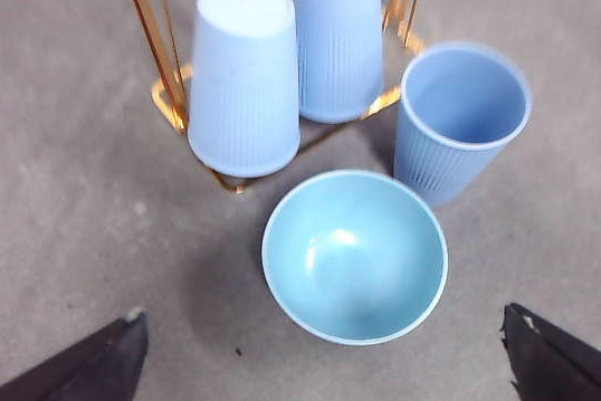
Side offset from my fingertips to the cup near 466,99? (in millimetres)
right: 103
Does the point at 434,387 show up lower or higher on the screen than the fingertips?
lower
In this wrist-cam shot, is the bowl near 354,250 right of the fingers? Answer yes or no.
yes
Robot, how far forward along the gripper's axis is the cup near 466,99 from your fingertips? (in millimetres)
275
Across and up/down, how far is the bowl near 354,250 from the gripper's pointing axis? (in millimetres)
right: 20 and down: 98
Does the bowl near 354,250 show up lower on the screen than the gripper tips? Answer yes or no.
no
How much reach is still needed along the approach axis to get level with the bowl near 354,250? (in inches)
9.4
